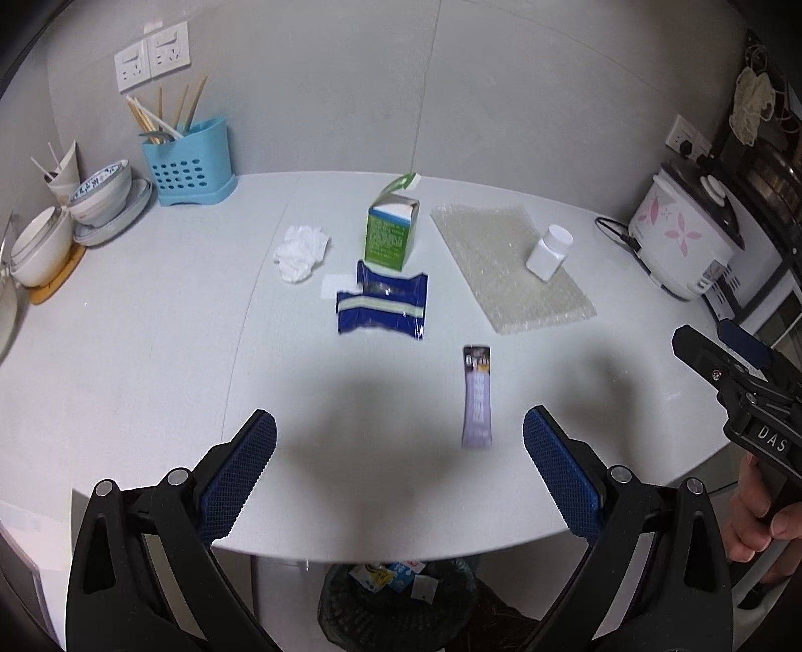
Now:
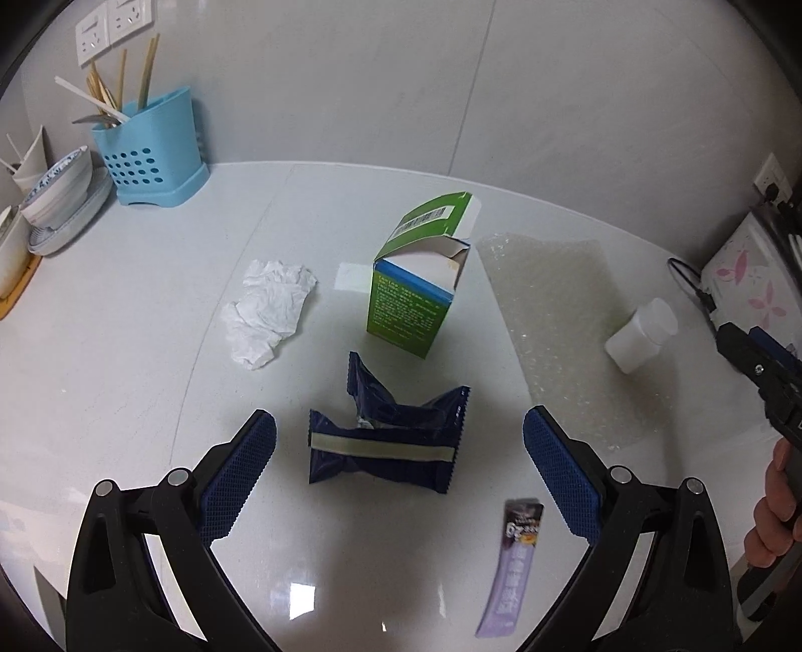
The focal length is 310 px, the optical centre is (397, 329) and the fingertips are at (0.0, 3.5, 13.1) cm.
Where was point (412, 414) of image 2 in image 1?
[396, 284]
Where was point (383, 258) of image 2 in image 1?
[373, 207]
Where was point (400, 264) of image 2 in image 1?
[382, 209]
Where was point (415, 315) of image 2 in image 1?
[392, 238]
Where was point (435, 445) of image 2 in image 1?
[411, 304]
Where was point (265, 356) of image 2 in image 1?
[305, 272]
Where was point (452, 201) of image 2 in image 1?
[406, 176]
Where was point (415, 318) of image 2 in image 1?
[392, 240]
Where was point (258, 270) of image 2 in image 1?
[294, 231]
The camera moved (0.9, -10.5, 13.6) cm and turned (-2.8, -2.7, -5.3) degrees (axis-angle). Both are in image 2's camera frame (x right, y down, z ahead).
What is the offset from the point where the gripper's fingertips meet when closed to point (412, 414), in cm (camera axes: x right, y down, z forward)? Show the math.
In image 1: (396, 284)
Lens distortion: small
With the camera's turn undone = (396, 284) rotated by (2.8, 2.7, 5.3) degrees = (416, 269)
Parallax in y = 269 − 414 = -145 px
Pixels from centre = 269 − 329 = -60 px
Depth = (focal length × move down − pixels from centre × move ahead) / parallax = (310 × (-10.5) − (-60) × 13.6) / (-145) = (-3255 − (-816)) / (-145) = -2439 / (-145) = 16.8 cm
Right of the camera = (x − centre x) × depth / focal length = (412 − 397) × 16.8 / 310 = 0.8 cm
Down from the camera = (y − centre y) × depth / focal length = (414 − 329) × 16.8 / 310 = 4.6 cm
Offset = (right, down, depth) − fingertips = (0.8, 4.6, 16.8) − (0.0, 3.5, 13.1) = (0.8, 1.1, 3.7) cm
If I closed now, would that point be between the fingertips? no
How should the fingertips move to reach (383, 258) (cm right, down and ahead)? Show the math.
In image 1: (373, 207)
Lens distortion: too large to triangulate
Estimated depth ≈ 16.2 cm
Right of the camera = (x − centre x) × depth / focal length = (383 − 397) × 16.2 / 310 = -0.7 cm
Down from the camera = (y − centre y) × depth / focal length = (258 − 329) × 16.2 / 310 = -3.7 cm
Offset = (right, down, depth) − fingertips = (-0.7, -3.7, 16.2) − (0.0, 3.5, 13.1) = (-0.7, -7.2, 3.1) cm
If I closed now, would that point be between the fingertips? no
